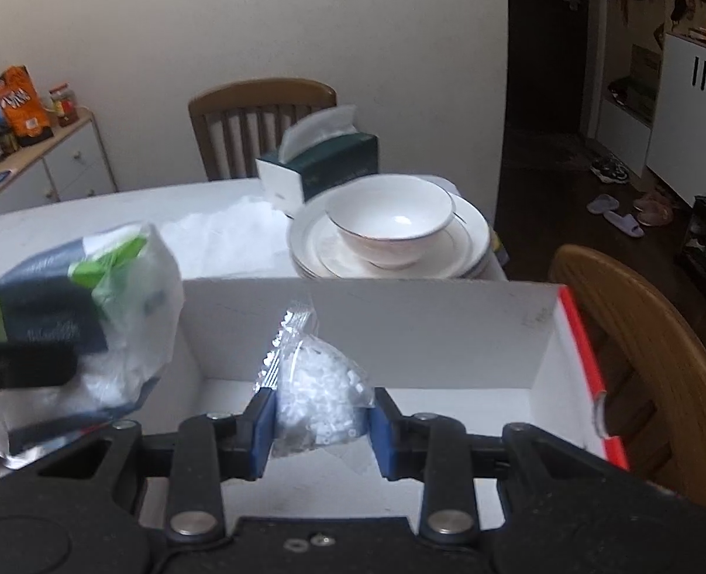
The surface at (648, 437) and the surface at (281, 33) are 120.6 centimetres apart.
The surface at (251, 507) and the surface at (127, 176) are 135.8 centimetres apart.
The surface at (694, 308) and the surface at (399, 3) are 158.2 centimetres apart.
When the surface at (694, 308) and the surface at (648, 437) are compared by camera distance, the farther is the surface at (694, 308).
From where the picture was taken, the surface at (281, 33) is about 104.8 centimetres away.
